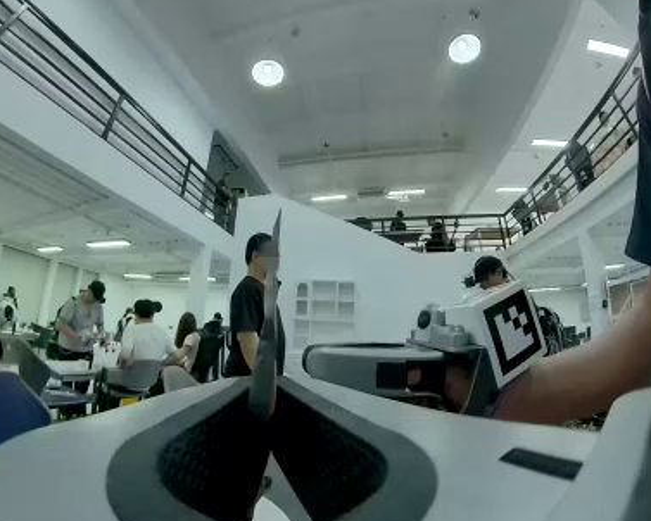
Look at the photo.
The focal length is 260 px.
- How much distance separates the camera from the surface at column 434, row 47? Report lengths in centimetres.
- About 437.1 cm.
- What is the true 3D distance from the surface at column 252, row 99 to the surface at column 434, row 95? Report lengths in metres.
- About 4.328 m.
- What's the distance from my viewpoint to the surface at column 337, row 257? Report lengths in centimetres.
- About 472.8 cm.
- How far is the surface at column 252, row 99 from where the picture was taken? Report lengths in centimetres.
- About 548.3 cm.
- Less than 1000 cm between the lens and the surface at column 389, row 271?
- Yes.
